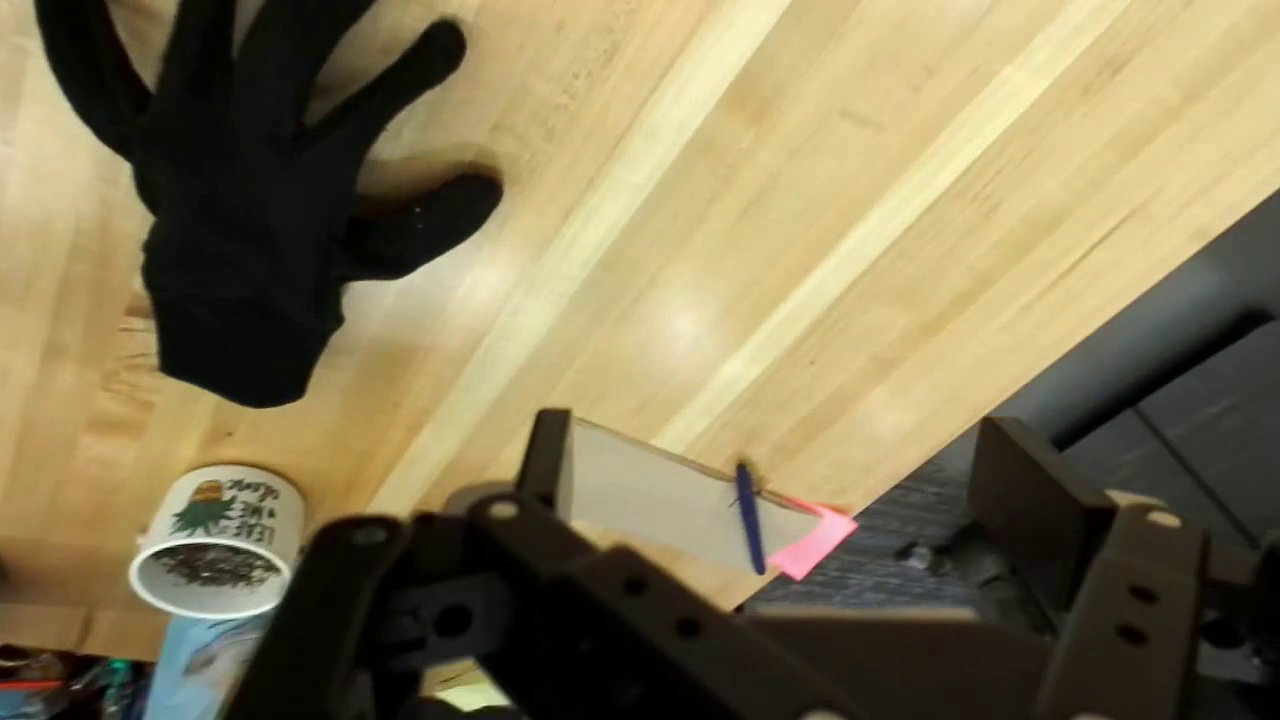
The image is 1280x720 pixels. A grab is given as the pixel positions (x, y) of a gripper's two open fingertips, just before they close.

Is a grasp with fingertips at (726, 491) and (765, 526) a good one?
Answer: No

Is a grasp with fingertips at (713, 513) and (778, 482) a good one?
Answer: Yes

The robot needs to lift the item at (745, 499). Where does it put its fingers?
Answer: [[727, 525], [769, 514]]

